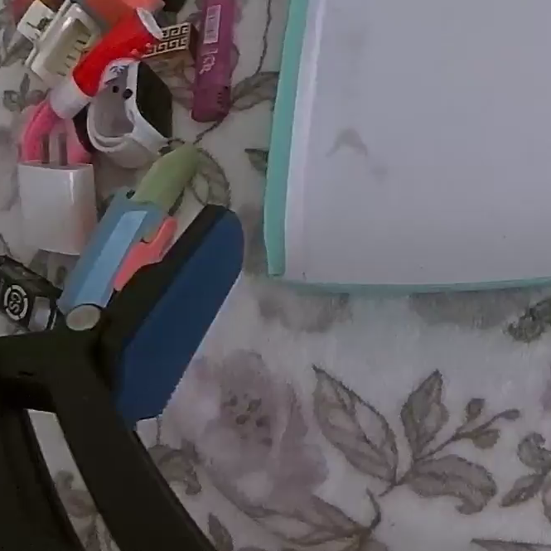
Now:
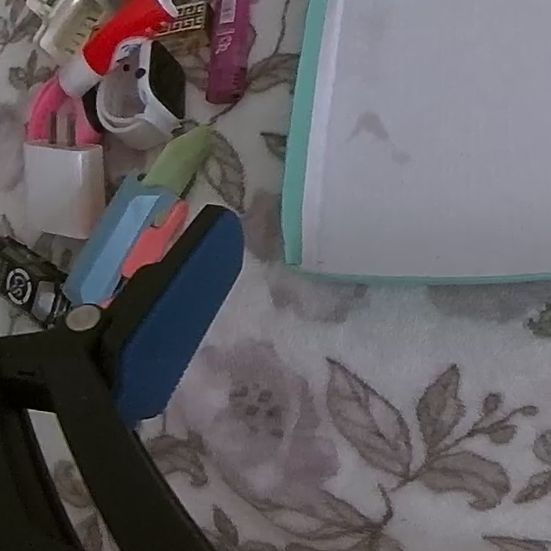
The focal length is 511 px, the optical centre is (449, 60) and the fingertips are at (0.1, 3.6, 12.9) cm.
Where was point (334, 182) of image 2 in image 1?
[315, 196]
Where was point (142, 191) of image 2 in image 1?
[132, 208]
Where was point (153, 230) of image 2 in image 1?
[143, 245]
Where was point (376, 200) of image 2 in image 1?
[357, 212]
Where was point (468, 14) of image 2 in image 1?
[444, 28]
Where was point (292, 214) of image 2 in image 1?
[274, 227]
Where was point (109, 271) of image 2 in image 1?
[102, 283]
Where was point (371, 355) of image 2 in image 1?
[356, 363]
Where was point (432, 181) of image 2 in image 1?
[411, 193]
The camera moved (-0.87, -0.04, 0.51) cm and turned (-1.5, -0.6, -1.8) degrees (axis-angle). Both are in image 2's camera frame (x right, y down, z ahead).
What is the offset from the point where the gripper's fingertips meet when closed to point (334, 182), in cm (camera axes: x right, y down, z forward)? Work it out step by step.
In image 1: (315, 196)
Lens distortion: too large to triangulate
Depth by eye ~ 21.1 cm
Right of the camera ~ -5.0 cm
Down from the camera ~ 5.2 cm
From the fingertips = (right, down, depth) - fingertips = (-5.0, 5.2, 21.1) - (0.1, 3.6, 12.9) = (-5.1, 1.6, 8.2) cm
Between the fingers? no
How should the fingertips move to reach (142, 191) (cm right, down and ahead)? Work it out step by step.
In image 1: (132, 208)
Lens distortion: too large to triangulate
Depth by eye ~ 17.4 cm
Right of the camera ~ -12.4 cm
Down from the camera ~ 5.3 cm
From the fingertips = (right, down, depth) - fingertips = (-12.4, 5.3, 17.4) - (0.1, 3.6, 12.9) = (-12.5, 1.7, 4.5) cm
Between the fingers? no
